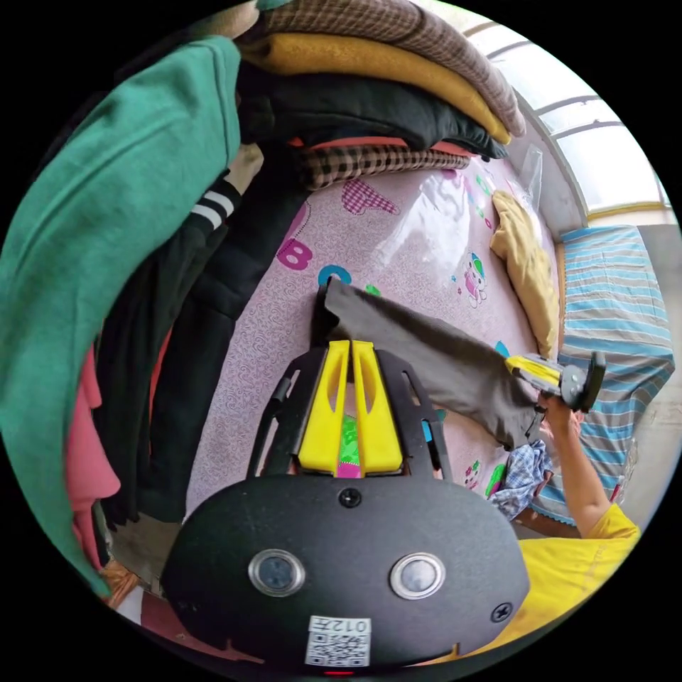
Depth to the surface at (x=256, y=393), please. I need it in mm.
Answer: About 231mm.
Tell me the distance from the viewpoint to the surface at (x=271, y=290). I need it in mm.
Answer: Approximately 242mm.
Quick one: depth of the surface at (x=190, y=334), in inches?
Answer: 7.0in or so.
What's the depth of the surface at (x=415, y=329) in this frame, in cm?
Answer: Estimated at 31.3cm.
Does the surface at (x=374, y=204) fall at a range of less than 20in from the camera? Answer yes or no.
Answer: Yes
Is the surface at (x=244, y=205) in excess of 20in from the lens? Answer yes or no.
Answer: No
